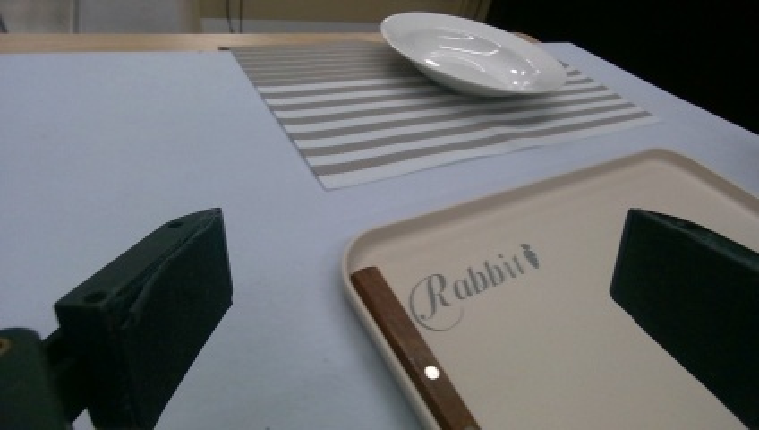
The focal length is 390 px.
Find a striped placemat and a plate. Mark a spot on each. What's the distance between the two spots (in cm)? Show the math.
Striped placemat: at (378, 126), depth ≈ 33.8 cm
Plate: at (473, 58), depth ≈ 48.7 cm
Offset across the image ≈ 16.9 cm
Depth offset = 48.7 - 33.8 = 14.9 cm
Distance = sqrt(offset across the image^2 + depth offset^2) = sqrt(16.9^2 + 14.9^2) = 22.5 cm
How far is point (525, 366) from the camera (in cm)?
19.1
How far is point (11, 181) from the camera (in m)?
0.22
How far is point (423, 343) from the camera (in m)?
0.18
